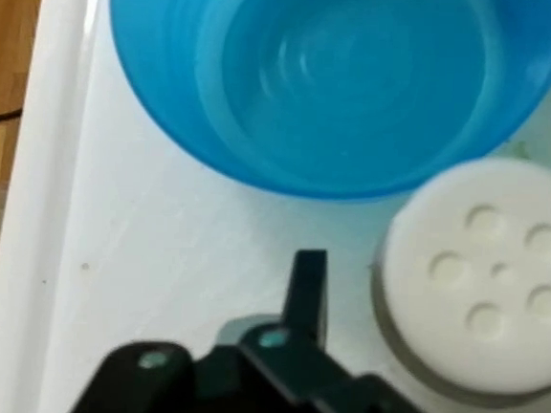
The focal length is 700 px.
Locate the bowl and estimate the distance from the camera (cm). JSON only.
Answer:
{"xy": [166, 48], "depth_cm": 20.4}

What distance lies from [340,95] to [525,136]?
58 mm

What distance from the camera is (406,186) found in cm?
16.6

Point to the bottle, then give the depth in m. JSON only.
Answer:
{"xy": [500, 276], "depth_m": 0.111}

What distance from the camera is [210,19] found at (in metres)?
0.225

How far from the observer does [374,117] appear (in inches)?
8.39

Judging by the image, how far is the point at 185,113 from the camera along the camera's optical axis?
0.196m

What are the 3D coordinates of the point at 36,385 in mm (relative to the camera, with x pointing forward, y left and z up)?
(213, 69, -52)

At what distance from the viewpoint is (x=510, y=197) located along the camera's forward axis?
0.372 ft

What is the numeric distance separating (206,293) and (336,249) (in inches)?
1.60

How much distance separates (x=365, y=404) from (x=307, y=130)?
133 mm

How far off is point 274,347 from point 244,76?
124 mm

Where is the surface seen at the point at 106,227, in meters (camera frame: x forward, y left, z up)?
(0.222, 0.051, -0.006)

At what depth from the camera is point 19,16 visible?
144.5cm

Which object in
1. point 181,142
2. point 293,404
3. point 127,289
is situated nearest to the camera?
point 293,404

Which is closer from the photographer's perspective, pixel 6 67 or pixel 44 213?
pixel 44 213

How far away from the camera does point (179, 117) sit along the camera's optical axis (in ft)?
0.625

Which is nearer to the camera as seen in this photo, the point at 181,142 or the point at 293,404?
the point at 293,404

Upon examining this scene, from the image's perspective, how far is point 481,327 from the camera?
0.109 metres
